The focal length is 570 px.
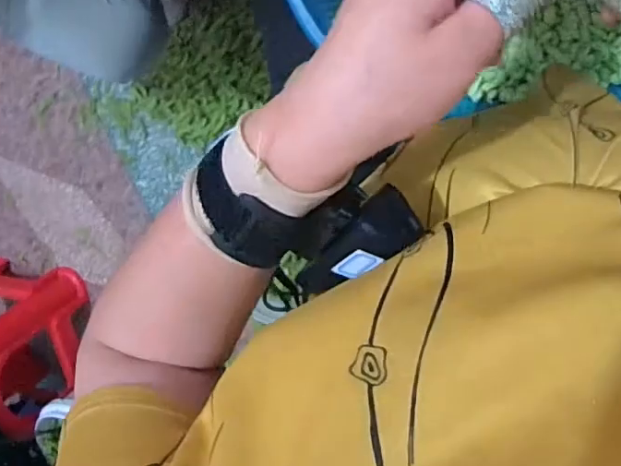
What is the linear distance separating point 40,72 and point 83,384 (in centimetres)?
124.6

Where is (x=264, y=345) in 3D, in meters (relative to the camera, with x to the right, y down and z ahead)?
(-0.019, 0.045, 0.224)

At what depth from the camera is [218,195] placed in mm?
241

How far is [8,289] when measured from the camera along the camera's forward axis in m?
1.575

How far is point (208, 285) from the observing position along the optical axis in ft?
0.878

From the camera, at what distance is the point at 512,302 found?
197mm

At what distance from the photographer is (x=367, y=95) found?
0.199 meters

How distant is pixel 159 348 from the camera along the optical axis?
285 millimetres

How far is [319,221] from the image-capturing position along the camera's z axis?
0.255m

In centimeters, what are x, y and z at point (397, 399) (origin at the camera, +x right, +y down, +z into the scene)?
(2.6, 5.5, 18.1)

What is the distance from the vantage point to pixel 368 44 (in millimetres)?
195

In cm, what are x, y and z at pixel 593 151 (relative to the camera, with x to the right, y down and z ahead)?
(15.0, -3.9, 27.4)

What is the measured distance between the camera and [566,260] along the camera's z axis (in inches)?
8.18
